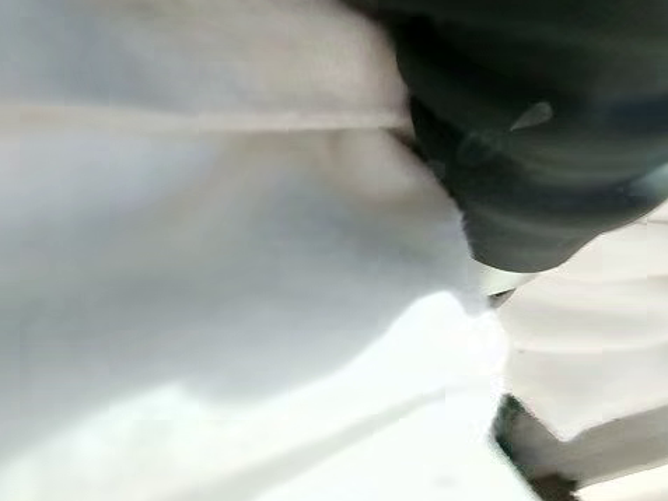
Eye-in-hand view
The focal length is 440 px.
1. Estimate the distance from the camera to the spot at pixel (x=70, y=365). Give it in cm.
8.1
2. Next, the distance between the spot at pixel (x=174, y=448) and the spot at pixel (x=252, y=417). Give it in cm.
1.6
3. How far away from the viewer does the spot at pixel (x=252, y=417) sit? Give it in cm.
8.9
4. How far back from the lens is the spot at pixel (x=51, y=6)? Give it in cm.
7.5
